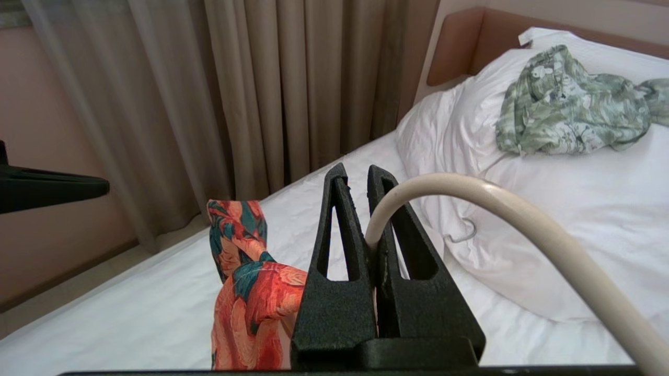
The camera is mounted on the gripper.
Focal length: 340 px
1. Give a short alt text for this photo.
A black gripper holds a beige cable-like item above a white bed with patterned fabrics on it.
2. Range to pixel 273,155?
1.80 metres.
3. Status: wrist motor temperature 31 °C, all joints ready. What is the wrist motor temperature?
31 °C
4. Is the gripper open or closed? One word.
Closed
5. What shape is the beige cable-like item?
It is long and thin, bending in a smooth arch.
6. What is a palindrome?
A palindrome is a word or phrase that reads the same forwards and backwards.
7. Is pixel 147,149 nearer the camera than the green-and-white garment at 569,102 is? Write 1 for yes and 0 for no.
0
